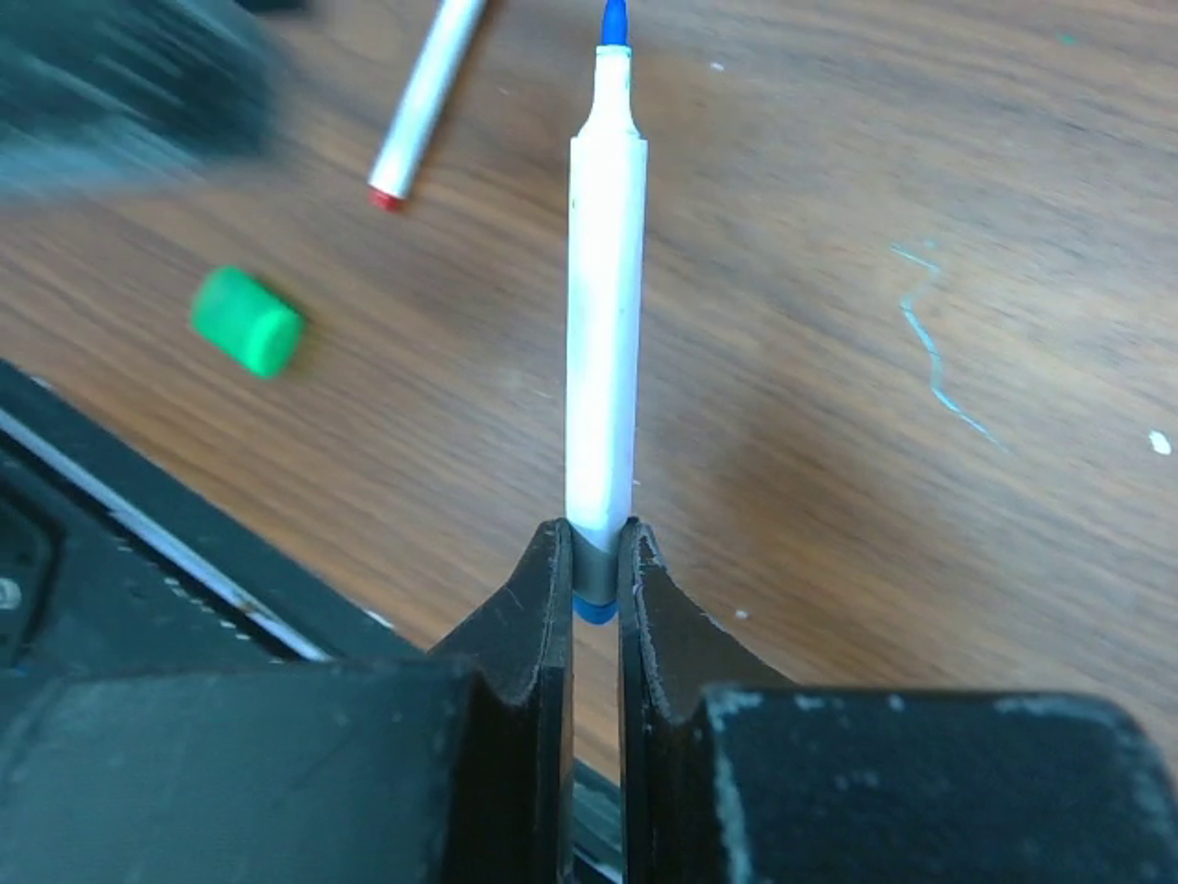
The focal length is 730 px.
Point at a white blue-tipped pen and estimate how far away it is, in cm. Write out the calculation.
Position in the image: (608, 170)
Endpoints: (569, 309), (639, 312)
Apparent span = sqrt((639 - 569)^2 + (312 - 309)^2) = 70 px
Actual span ≈ 1.2 cm
Distance = focal length * actual span / apparent span = 730 * 1.2 / 70 = 12.5 cm
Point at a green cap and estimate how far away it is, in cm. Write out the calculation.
Position in the image: (240, 314)
Endpoints: (201, 288), (292, 353)
Apparent span = sqrt((292 - 201)^2 + (353 - 288)^2) = 112 px
Actual span ≈ 3.5 cm
Distance = focal length * actual span / apparent span = 730 * 3.5 / 112 = 22.8 cm
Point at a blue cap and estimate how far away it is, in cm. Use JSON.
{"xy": [602, 612], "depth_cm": 13.9}
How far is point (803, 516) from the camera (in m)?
0.200
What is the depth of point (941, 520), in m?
0.188
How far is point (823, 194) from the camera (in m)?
0.190
